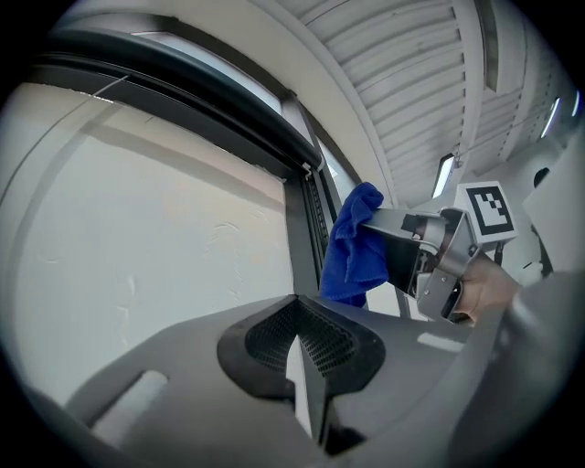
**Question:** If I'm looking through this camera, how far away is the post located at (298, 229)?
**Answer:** About 0.270 m.

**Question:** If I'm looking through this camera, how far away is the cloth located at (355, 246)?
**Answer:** About 0.163 m.

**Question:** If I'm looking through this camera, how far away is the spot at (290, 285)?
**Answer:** About 0.241 m.

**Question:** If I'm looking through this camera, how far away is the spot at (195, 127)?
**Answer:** About 0.174 m.

